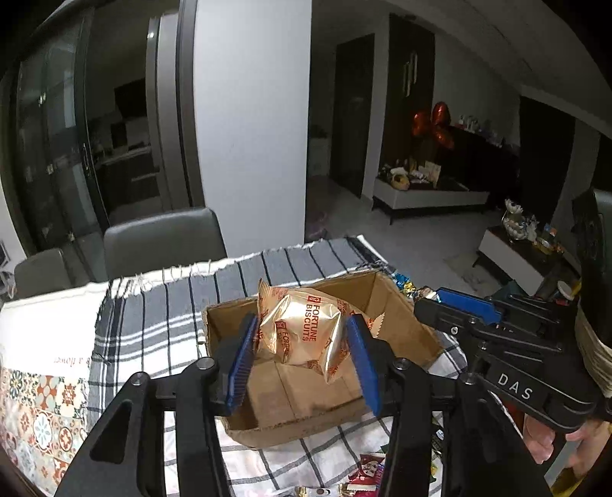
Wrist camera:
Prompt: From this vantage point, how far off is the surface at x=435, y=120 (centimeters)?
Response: 198.5 centimeters

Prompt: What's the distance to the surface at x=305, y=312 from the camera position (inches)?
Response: 4.6 inches

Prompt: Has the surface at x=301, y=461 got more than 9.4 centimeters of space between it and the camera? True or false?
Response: True

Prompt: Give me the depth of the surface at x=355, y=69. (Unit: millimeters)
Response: 2120 millimeters

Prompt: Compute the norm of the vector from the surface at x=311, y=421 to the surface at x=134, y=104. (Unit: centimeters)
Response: 375.6 centimeters

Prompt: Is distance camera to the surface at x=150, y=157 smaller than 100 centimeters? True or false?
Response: False

